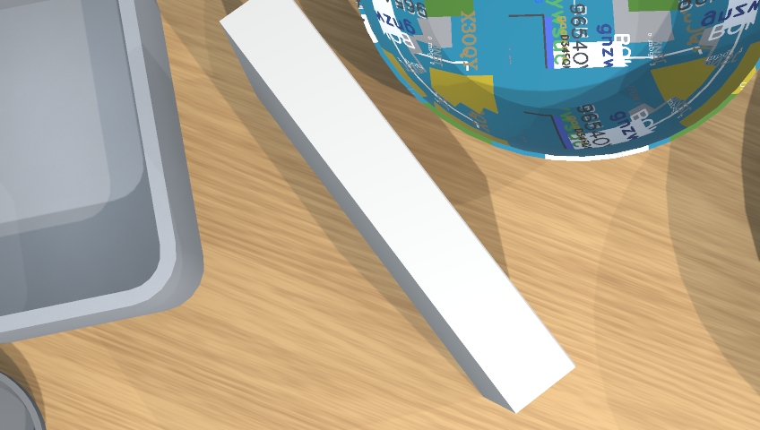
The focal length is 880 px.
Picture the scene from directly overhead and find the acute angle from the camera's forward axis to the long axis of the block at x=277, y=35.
Approx. 37°
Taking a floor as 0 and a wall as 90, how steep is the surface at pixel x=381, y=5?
Approx. 54°
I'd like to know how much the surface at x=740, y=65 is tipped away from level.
Approx. 61°
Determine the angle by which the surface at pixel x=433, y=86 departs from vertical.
Approx. 37°
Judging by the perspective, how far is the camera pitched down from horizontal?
Approx. 82°
